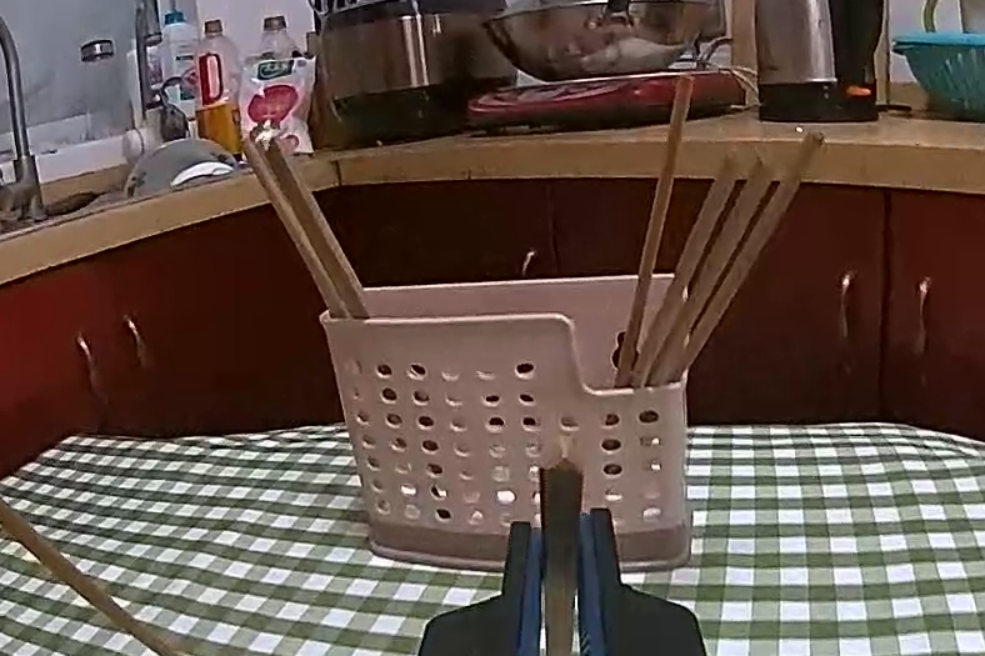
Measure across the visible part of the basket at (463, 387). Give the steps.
Actual size ~ 18.2 cm
Edge pixels: (349, 434), (685, 419)
Size in pixels = sqrt((685 - 349)**2 + (434 - 419)**2) = 336 px
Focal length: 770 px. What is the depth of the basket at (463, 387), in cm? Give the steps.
Depth = focal length * actual size / size in pixels = 770 * 18.2 / 336 = 41.7 cm
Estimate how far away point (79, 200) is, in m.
1.105
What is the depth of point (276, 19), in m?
1.267
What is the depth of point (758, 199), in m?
0.291
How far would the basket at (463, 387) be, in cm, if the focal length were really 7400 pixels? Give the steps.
Depth = focal length * actual size / size in pixels = 7400 * 18.2 / 336 = 400.8 cm
